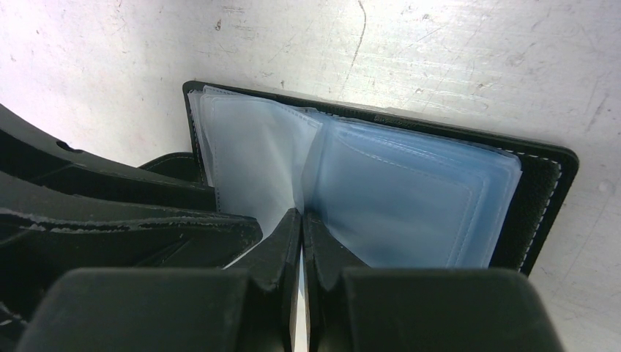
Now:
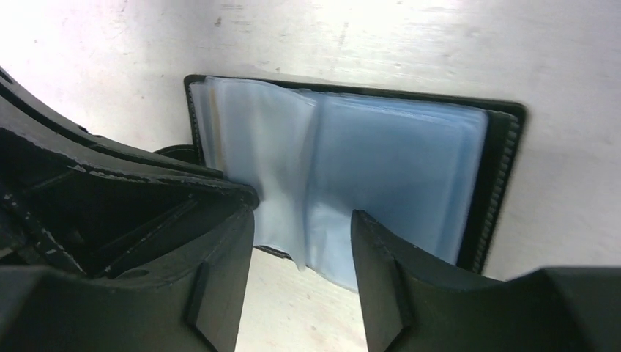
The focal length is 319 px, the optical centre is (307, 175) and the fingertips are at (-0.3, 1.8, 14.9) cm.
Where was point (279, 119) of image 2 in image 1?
[282, 141]
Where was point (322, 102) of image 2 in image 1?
[328, 126]
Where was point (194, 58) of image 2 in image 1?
[193, 62]
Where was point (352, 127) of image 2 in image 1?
[361, 160]
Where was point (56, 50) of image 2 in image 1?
[57, 42]
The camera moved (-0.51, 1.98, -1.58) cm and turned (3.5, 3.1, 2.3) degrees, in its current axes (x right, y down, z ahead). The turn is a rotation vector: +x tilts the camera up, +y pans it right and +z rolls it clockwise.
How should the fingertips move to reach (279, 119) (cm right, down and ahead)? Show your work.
Match in image 1: (282, 141)
Lens distortion: small
Without the rotation = (282, 141) rotated by (-3.5, -3.1, -2.3) degrees = (264, 162)
Parallax in y = 162 - 119 = 43 px
Pixels from centre = 162 - 175 = -13 px
Depth = (focal length * move down - pixels from centre * move ahead) / parallax = (319 * 1.98 - (-13) * (-1.58)) / 43 = (631.62 - 20.54) / 43 = 611.08 / 43 = 14.2 cm
Right of the camera = (x - centre x) * depth / focal length = (279 - 307) * 14.2 / 319 = -1.2 cm
Down from the camera = (y - centre y) * depth / focal length = (119 - 175) * 14.2 / 319 = -2.5 cm
From the fingertips = (right, down, depth) - fingertips = (-1.2, -2.5, 14.2) - (-0.3, 1.8, 14.9) = (-0.9, -4.3, -0.7) cm
Between the fingers? no
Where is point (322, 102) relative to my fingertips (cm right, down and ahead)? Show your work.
Match in image 1: (328, 126)
Lens distortion: small
Without the rotation = (328, 126) rotated by (-3.5, -3.1, -2.3) degrees = (309, 145)
Parallax in y = 145 - 102 = 43 px
Pixels from centre = 145 - 175 = -30 px
Depth = (focal length * move down - pixels from centre * move ahead) / parallax = (319 * 1.98 - (-30) * (-1.58)) / 43 = (631.62 - 47.4) / 43 = 584.22 / 43 = 13.6 cm
Right of the camera = (x - centre x) * depth / focal length = (322 - 307) * 13.6 / 319 = 0.6 cm
Down from the camera = (y - centre y) * depth / focal length = (102 - 175) * 13.6 / 319 = -3.1 cm
From the fingertips = (right, down, depth) - fingertips = (0.6, -3.1, 13.6) - (-0.3, 1.8, 14.9) = (0.9, -4.9, -1.3) cm
Between the fingers? no
